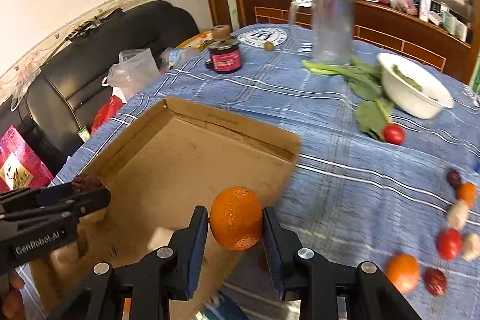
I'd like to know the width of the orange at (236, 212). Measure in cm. 2.7 centimetres
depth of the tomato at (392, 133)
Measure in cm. 20.5 centimetres
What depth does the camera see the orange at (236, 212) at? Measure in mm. 103 millimetres
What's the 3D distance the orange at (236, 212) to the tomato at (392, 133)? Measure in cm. 22.6 centimetres
